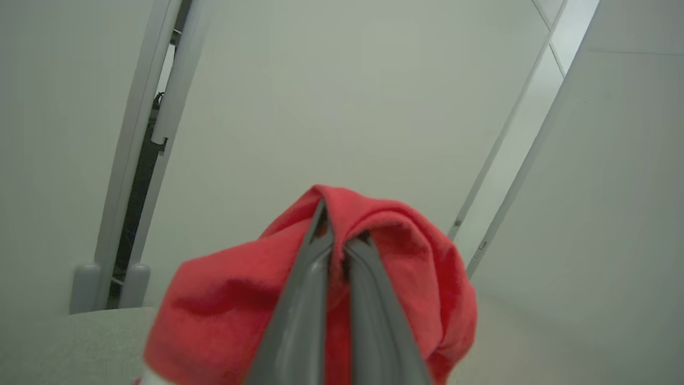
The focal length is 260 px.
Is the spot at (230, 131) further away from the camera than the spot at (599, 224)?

No

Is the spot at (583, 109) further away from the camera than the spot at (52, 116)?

Yes

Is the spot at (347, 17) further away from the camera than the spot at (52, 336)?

Yes

